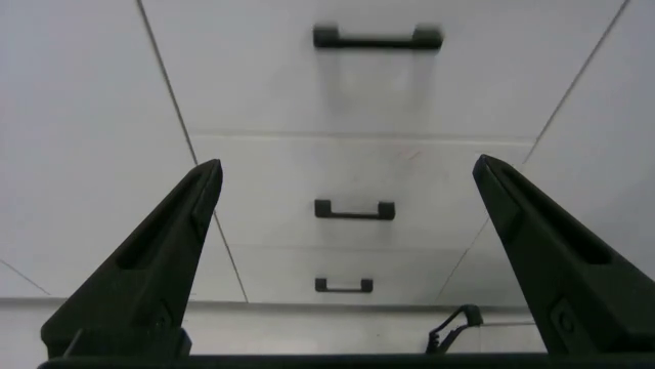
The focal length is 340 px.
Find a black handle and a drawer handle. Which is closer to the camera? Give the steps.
Black handle: pixel (426, 40), depth ≈ 27.1 cm
Drawer handle: pixel (385, 214), depth ≈ 42.8 cm
Compare the depths: 27.1 < 42.8
Answer: black handle
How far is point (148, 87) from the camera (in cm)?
31.3
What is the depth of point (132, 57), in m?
0.292
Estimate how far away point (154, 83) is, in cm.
31.0
